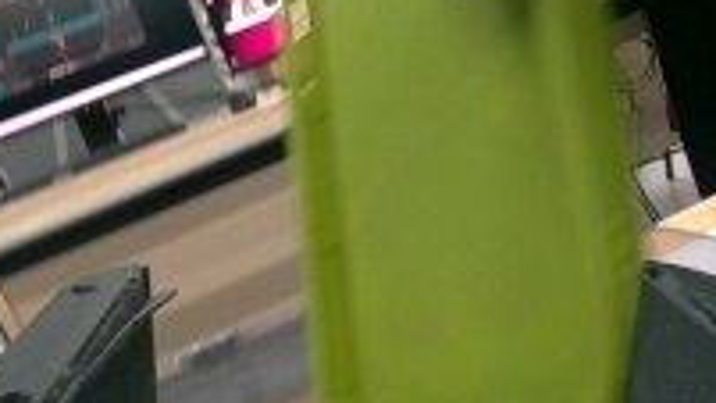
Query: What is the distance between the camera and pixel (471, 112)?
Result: 5.8 inches
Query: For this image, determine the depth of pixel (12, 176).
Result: 80.8 inches
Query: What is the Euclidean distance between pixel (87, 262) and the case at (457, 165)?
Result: 52.5 inches
